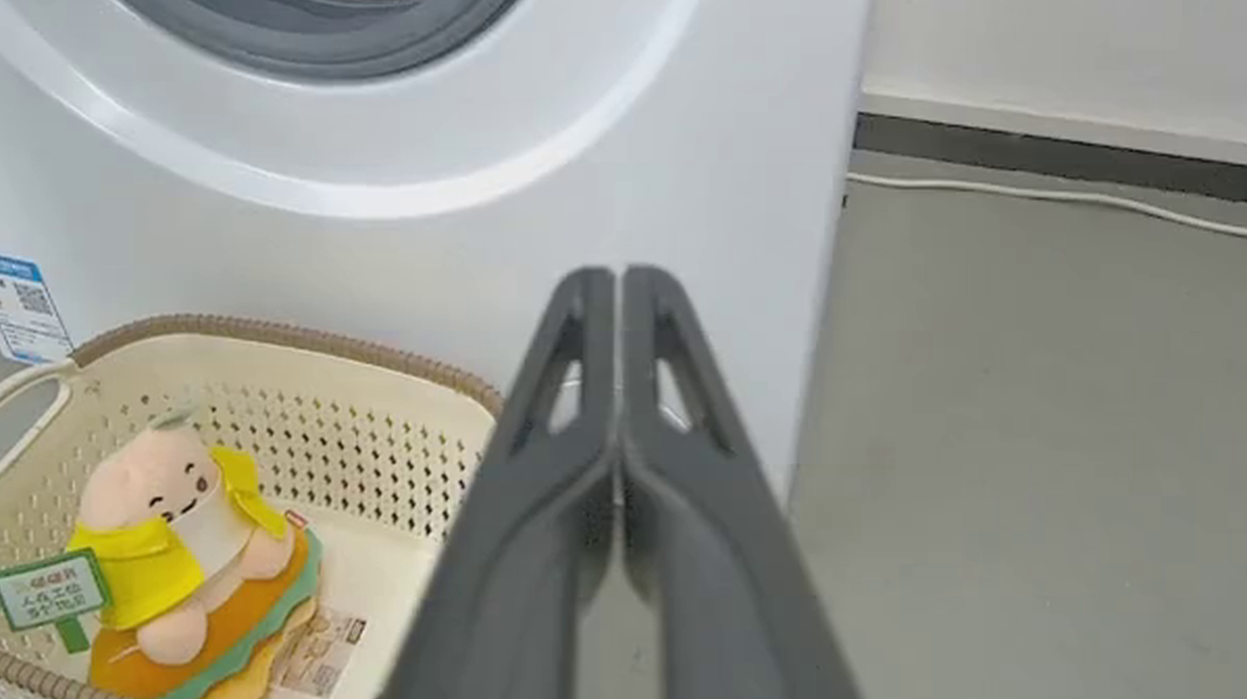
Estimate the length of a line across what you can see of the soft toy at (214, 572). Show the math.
True size ≈ 14.2 cm
Edges: (71, 535), (313, 598)
Size in the image = √((313 - 71)² + (598 - 535)²) = 250 px
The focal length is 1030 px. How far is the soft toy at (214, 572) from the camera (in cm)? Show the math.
Distance from the camera = focal length × true size / size in the image = 1030 × 14.2 / 250 = 58.5 cm
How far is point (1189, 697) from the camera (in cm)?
60.5
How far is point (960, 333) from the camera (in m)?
0.868
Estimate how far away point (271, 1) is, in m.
0.577
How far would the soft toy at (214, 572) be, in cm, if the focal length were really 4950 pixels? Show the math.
Distance from the camera = focal length × true size / size in the image = 4950 × 14.2 / 250 = 281.2 cm
